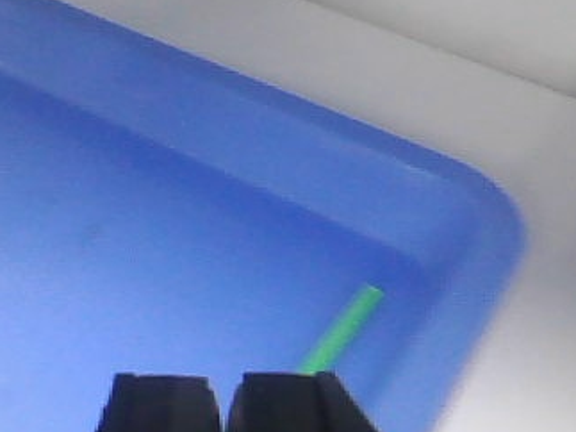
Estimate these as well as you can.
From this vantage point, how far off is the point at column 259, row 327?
280 millimeters
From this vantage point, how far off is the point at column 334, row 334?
283 millimeters
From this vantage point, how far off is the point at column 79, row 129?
347 millimeters
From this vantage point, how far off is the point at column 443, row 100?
413 millimeters
